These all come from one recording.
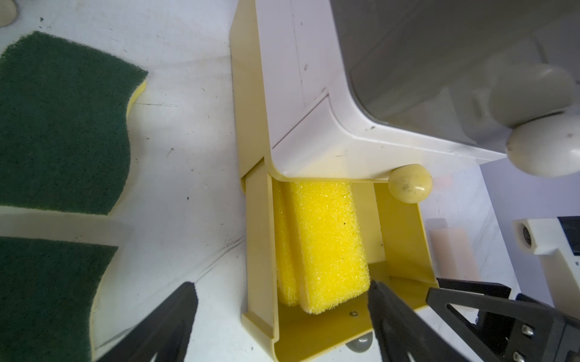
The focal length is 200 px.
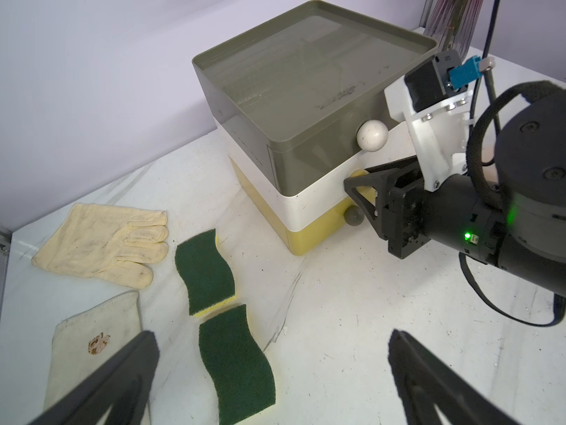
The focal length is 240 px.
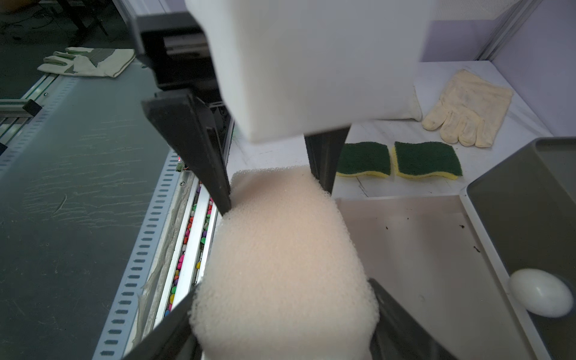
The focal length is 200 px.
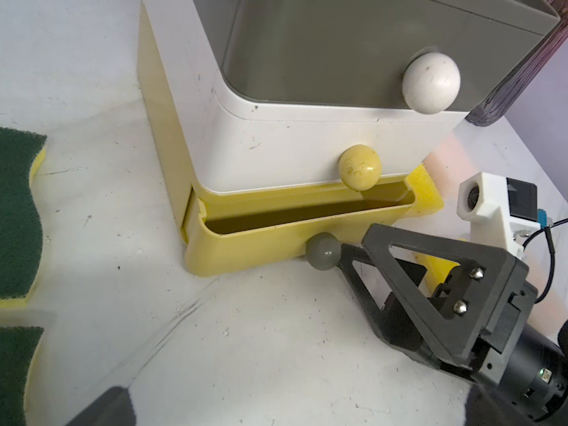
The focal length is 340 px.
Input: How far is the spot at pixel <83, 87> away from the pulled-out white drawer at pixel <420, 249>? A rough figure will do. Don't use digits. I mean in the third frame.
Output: eighty-seven centimetres
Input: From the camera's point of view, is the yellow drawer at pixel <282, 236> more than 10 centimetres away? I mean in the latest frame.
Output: yes
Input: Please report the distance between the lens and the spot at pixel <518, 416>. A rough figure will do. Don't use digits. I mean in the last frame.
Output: eight centimetres
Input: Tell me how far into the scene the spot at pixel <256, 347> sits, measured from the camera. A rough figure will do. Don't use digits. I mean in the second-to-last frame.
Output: seven centimetres
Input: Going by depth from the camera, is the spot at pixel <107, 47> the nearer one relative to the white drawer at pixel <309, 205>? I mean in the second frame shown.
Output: no
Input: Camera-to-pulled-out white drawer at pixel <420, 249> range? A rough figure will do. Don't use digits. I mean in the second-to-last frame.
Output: twenty-five centimetres
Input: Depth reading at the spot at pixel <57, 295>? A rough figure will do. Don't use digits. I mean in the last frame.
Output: twenty-three centimetres
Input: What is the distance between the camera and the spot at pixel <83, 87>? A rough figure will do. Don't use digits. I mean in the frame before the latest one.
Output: fifty-seven centimetres
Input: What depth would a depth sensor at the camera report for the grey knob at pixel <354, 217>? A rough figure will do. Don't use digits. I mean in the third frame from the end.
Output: thirty-five centimetres
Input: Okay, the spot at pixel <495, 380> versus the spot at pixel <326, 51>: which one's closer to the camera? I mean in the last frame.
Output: the spot at pixel <326, 51>
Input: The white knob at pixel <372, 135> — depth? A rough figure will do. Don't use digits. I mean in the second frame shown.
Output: twenty-four centimetres
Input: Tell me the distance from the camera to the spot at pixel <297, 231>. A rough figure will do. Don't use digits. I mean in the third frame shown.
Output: ten centimetres
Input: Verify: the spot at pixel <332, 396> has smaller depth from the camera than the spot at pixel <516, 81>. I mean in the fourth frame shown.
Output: yes
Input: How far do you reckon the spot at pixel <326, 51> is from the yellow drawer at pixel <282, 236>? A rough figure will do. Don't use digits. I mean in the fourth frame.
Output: fourteen centimetres
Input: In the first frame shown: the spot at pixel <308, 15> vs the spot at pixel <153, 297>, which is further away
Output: the spot at pixel <153, 297>
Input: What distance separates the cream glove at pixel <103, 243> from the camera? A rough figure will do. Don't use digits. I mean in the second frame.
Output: forty-two centimetres
